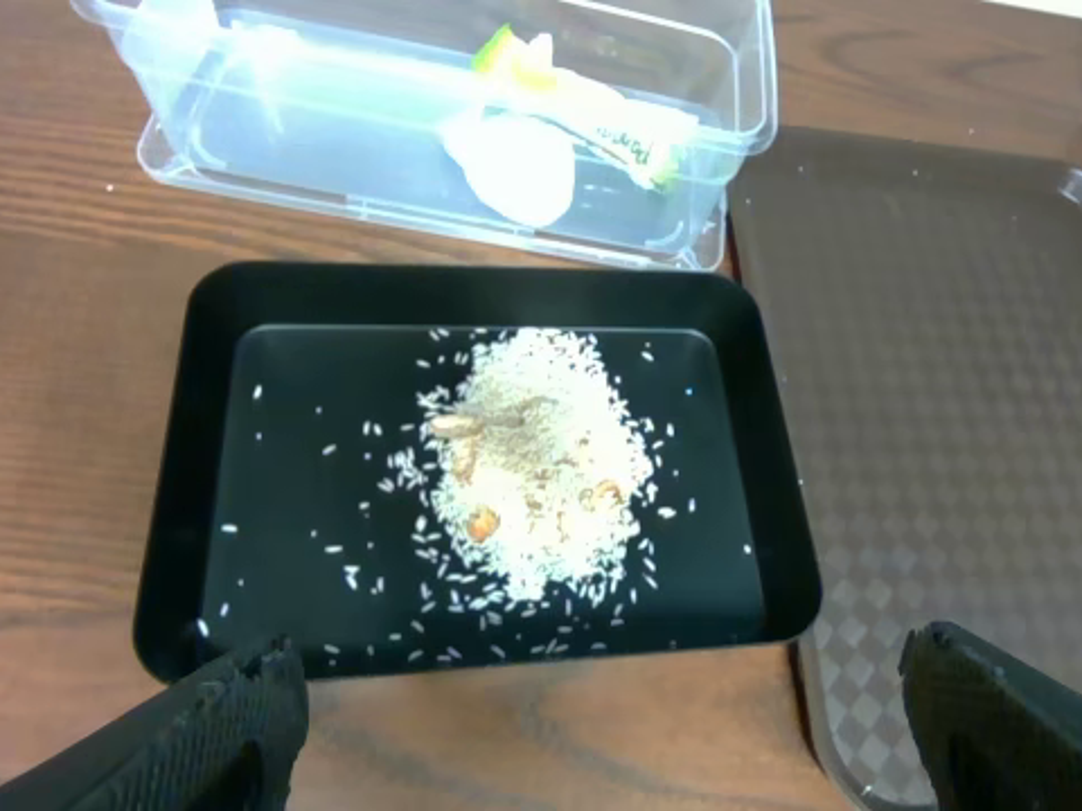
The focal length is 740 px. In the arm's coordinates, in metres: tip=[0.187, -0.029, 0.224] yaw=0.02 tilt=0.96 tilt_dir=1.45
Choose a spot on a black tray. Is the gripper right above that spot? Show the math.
Black tray: at (305, 334)
Spot straight below the gripper: (478, 750)
Offset right in the image ≈ -0.102 m
Offset up in the image ≈ 0.188 m
Image right, in the arm's axes = (cos(yaw), sin(yaw)) = (cos(0.02), sin(0.02)) = (1.000, 0.020)
Image up, in the arm's axes = (-sin(yaw), cos(yaw)) = (-0.020, 1.000)
Move = offset right × image right + offset up × image up = -0.102 × (1.000, 0.020) + 0.188 × (-0.020, 1.000) = (-0.106, 0.186) m
Goal = tip + move = (0.187, -0.029) + (-0.106, 0.186) = (0.081, 0.157) m
Length of the move = √((-0.106)² + 0.186²) = 0.214 m
Lined up (within 0.02 m)? 0.214 ≥ 0.02, so no
